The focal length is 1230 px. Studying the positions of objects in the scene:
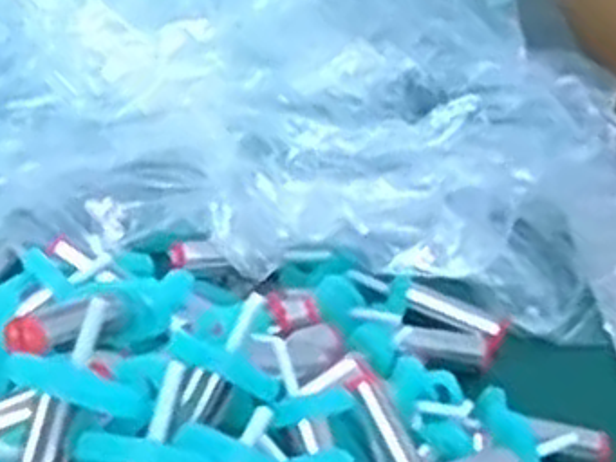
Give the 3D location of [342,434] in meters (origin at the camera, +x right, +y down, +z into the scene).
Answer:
(0.009, 0.057, 0.341)

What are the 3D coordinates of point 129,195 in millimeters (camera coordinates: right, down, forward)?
(-69, -14, 471)

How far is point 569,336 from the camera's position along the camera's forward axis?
19.09 inches

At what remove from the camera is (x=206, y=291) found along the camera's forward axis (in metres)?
0.453

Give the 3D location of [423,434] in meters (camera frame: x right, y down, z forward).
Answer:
(0.038, 0.067, 0.407)

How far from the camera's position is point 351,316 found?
0.449 m

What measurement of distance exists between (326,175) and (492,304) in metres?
0.081

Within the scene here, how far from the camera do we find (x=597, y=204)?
519 millimetres

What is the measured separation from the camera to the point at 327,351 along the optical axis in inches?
16.60

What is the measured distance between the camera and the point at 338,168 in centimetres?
47.7

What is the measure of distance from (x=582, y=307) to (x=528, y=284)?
0.023m

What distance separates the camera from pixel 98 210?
45.8 cm

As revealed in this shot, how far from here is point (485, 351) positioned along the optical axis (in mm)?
471

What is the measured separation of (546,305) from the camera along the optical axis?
1.587ft
